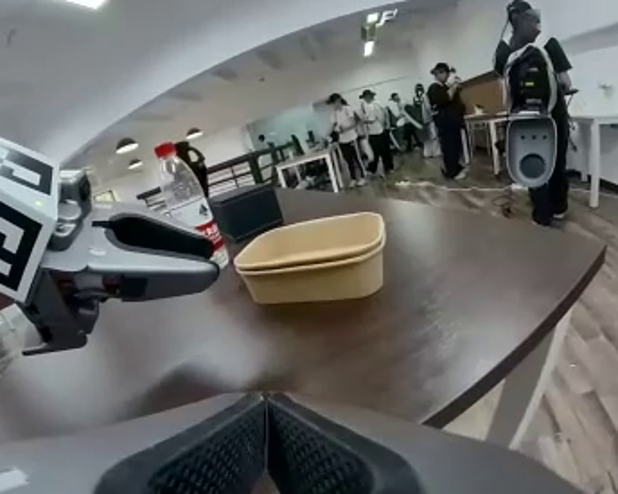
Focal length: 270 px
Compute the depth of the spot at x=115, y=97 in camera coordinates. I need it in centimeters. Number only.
270.2
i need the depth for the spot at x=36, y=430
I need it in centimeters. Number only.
15.8
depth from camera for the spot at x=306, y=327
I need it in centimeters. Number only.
25.6
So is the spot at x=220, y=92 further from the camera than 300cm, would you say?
yes
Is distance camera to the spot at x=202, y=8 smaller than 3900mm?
yes
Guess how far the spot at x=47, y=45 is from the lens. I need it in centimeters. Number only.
203.9
